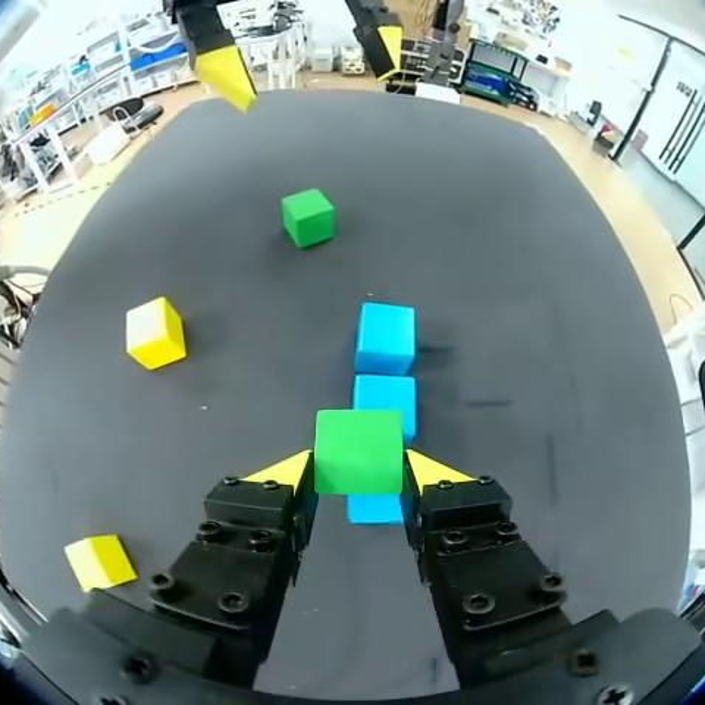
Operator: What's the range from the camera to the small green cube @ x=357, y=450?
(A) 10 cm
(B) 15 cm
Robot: A
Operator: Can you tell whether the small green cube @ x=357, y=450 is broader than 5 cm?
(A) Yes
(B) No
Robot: B
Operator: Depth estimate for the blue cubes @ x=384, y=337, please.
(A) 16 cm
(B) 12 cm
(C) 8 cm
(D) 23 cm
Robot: A
